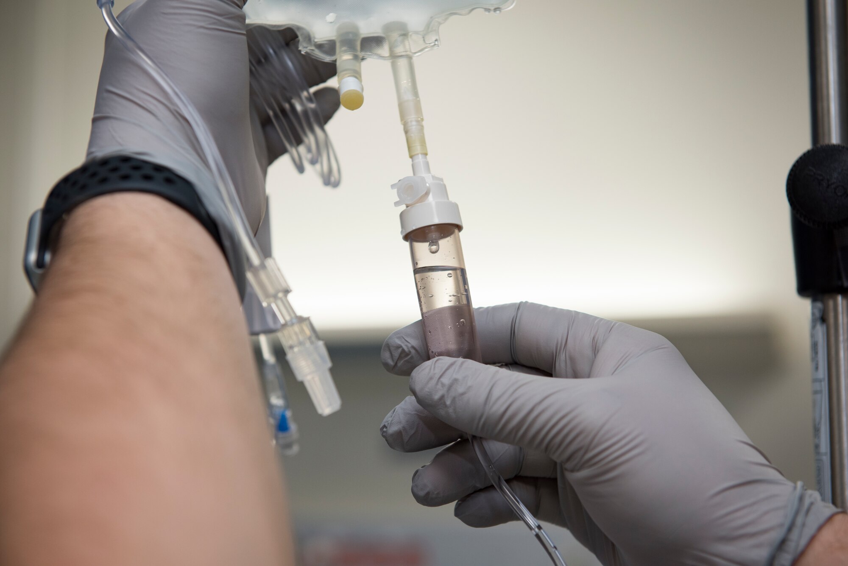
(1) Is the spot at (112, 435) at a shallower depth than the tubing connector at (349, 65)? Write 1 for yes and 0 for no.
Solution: 1
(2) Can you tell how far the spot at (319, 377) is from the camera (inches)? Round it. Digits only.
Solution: 8
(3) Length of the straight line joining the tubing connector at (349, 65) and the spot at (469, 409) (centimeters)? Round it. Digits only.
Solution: 13
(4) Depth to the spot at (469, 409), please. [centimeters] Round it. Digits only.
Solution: 22
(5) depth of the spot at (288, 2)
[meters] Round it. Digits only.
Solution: 0.24
